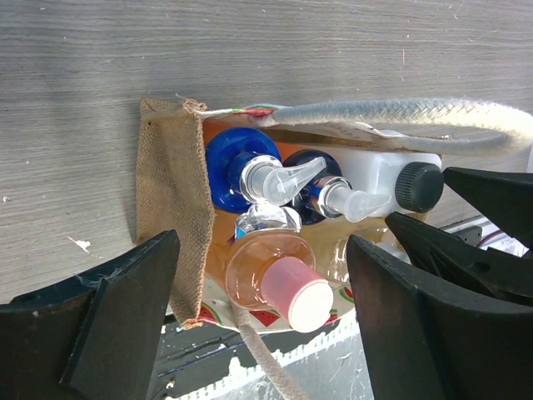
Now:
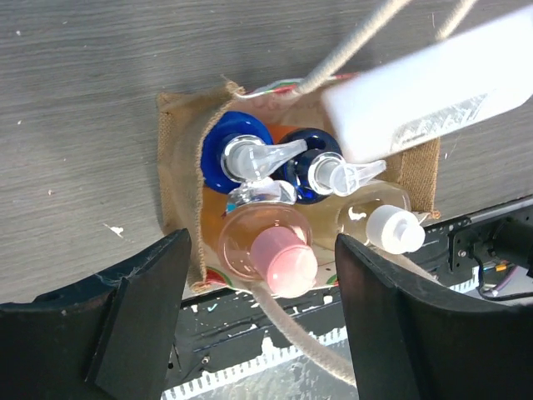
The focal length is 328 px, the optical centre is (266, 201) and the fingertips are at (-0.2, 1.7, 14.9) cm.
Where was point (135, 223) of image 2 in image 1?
[104, 237]
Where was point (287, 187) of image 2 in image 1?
[292, 214]
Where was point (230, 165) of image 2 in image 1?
[248, 185]
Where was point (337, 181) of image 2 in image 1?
[352, 206]
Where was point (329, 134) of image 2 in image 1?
[333, 158]
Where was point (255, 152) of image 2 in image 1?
[279, 174]
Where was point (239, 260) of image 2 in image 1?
[247, 294]
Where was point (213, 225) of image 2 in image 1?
[216, 251]
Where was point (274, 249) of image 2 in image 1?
[292, 284]
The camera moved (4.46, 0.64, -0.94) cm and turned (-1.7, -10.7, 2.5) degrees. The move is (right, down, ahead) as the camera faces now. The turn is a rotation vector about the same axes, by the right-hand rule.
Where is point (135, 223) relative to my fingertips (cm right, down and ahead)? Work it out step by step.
Same point in image 1: (104, 237)
Lens distortion: small
With the camera's turn undone = (104, 237) rotated by (1.7, 10.7, -2.5) degrees = (176, 230)
Disparity in x = 176 - 135 = 41 px
Pixels from centre = 176 - 266 = -90 px
Depth = (focal length · move right - pixels from centre · move ahead) / disparity = (328 · 4.46 - (-90) · (-0.94)) / 41 = (1462.88 - 84.6) / 41 = 1378.28 / 41 = 33.6 cm
Right of the camera = (x - centre x) · depth / focal length = (135 - 266) · 33.6 / 328 = -13.4 cm
Down from the camera = (y - centre y) · depth / focal length = (223 - 201) · 33.6 / 328 = 2.3 cm
Offset = (right, down, depth) - fingertips = (-13.4, 2.3, 33.6) - (-0.2, 1.7, 14.9) = (-13.2, 0.6, 18.7) cm
Is that point where the fingertips would close? no
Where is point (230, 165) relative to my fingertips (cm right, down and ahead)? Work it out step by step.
Same point in image 1: (248, 185)
Lens distortion: small
With the camera's turn undone = (248, 185) rotated by (1.7, 10.7, -2.5) degrees = (309, 175)
Disparity in x = 309 - 230 = 79 px
Pixels from centre = 309 - 266 = 43 px
Depth = (focal length · move right - pixels from centre · move ahead) / disparity = (328 · 4.46 - 43 · (-0.94)) / 79 = (1462.88 - (-40.42)) / 79 = 1503.3 / 79 = 19.0 cm
Right of the camera = (x - centre x) · depth / focal length = (230 - 266) · 19.0 / 328 = -2.1 cm
Down from the camera = (y - centre y) · depth / focal length = (165 - 201) · 19.0 / 328 = -2.1 cm
Offset = (right, down, depth) - fingertips = (-2.1, -2.1, 19.0) - (-0.2, 1.7, 14.9) = (-1.9, -3.8, 4.1) cm
Is that point where the fingertips would close? no
